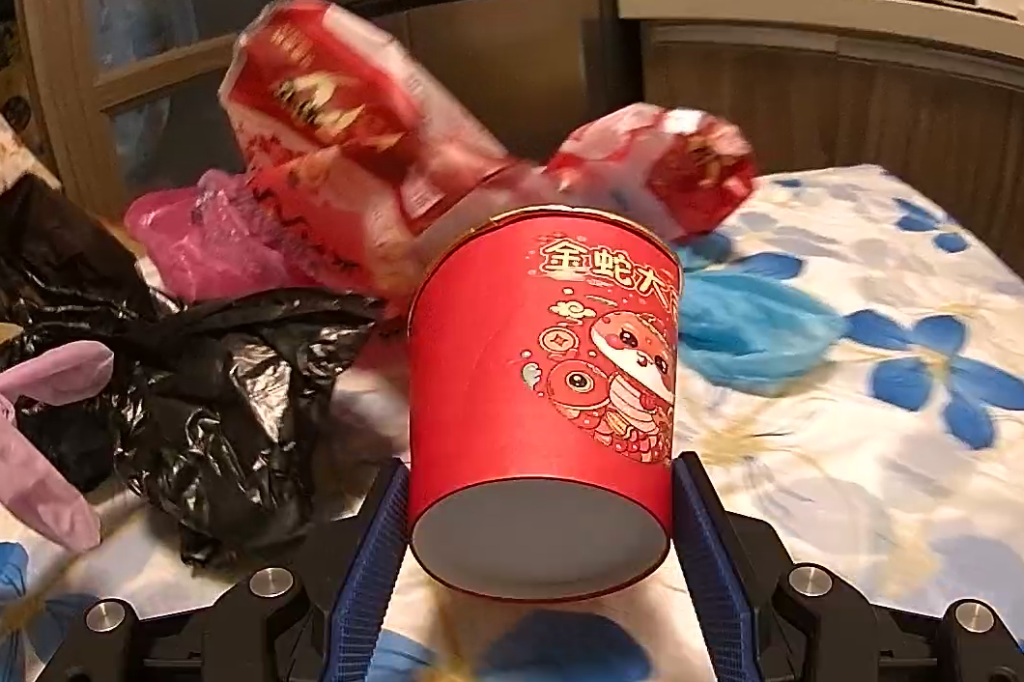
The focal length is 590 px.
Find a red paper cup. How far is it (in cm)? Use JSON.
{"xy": [548, 368], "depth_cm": 11.0}
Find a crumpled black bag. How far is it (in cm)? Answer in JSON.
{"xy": [229, 407], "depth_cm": 15.0}
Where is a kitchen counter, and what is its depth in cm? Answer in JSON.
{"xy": [934, 20], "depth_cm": 57.1}
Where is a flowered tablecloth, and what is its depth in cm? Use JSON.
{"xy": [982, 532], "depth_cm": 13.7}
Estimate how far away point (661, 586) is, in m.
0.148
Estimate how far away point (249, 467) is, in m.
0.145
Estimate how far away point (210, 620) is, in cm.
6.5
